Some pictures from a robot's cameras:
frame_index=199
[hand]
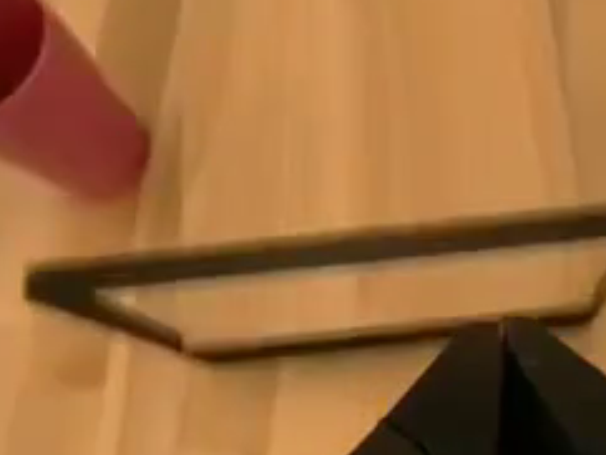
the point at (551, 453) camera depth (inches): 2.8
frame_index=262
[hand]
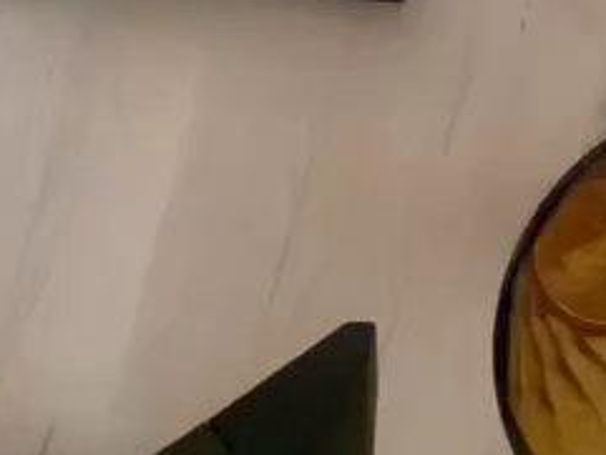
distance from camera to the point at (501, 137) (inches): 11.3
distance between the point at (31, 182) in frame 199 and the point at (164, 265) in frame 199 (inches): 10.4
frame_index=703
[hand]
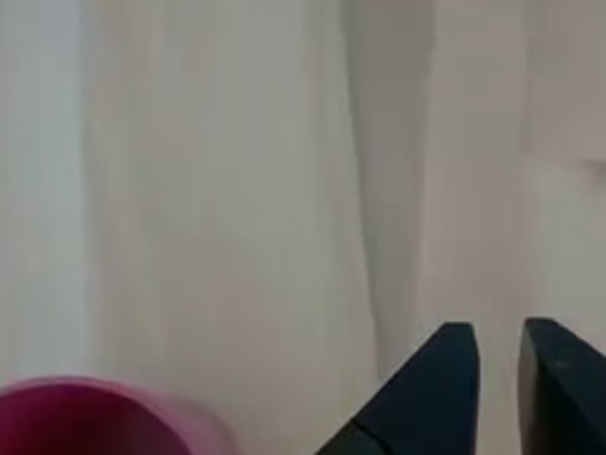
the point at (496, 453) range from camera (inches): 14.3
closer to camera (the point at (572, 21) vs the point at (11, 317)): point at (11, 317)
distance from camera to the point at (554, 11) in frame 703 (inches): 15.9
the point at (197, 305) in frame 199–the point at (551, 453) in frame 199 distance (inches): 13.3
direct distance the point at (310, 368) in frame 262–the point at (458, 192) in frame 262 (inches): 8.4
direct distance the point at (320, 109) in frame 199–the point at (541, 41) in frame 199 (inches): 4.7
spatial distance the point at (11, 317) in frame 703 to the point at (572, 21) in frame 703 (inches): 11.6
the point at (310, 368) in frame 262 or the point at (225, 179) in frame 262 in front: point at (310, 368) in frame 262
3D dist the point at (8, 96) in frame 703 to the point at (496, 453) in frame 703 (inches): 10.2
